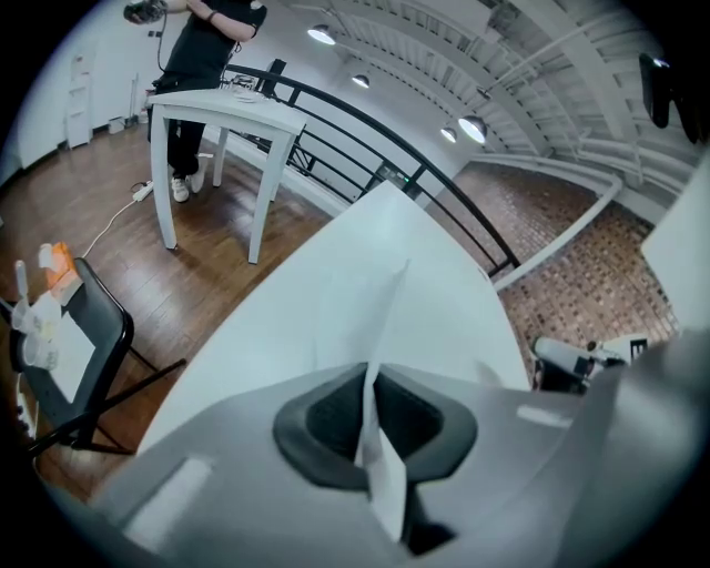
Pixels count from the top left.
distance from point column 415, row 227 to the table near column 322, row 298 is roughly 33.1 cm
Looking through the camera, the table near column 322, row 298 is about 12.4 cm away.
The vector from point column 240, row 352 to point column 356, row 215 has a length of 21.7 cm.
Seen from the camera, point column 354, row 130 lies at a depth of 395.3 cm.
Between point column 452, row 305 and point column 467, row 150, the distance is 659.3 cm.
